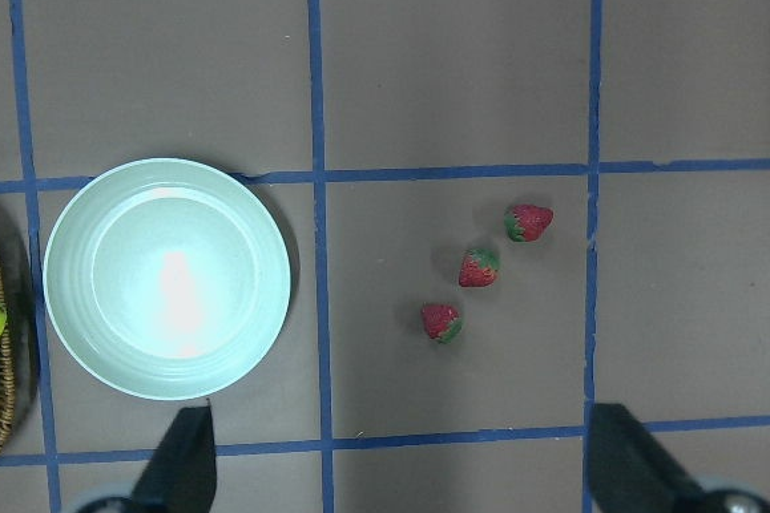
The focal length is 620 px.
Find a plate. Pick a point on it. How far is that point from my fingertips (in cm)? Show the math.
Where the fingertips would meet: pixel (399, 418), depth ~ 15.9 cm
Plate: pixel (168, 277), depth ~ 51.8 cm
Forward = object depth - fingertip depth = 51.8 - 15.9 = 35.9 cm
Right of the fingertips ~ -16.7 cm
Down from the fingertips ~ -3.1 cm
Total distance = sqrt(forward**2 + right**2 + down**2) = sqrt(35.9**2 + (-16.7)**2 + (-3.1)**2) = 39.7 cm
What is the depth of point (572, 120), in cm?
53.4
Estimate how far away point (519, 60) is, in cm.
52.5
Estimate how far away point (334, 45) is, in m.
0.51
